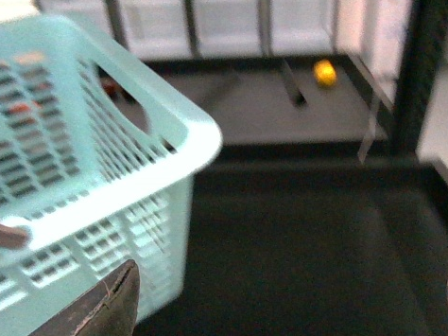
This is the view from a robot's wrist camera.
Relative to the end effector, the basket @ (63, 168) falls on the left.
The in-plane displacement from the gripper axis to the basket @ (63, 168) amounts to 0.251 m to the left and 0.134 m down.
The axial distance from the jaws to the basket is 0.332 m.
